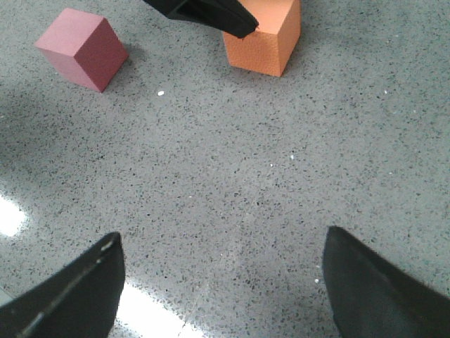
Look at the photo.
Someone faces the lens and wants the pink-red cube located at (80, 44). Starting from the orange cube located at (263, 52), which way should they reach, their left or right? right
Sweeping a vertical line from the image's left edge toward its right, would it reach the pink-red cube located at (80, 44) before the orange cube located at (263, 52)? yes
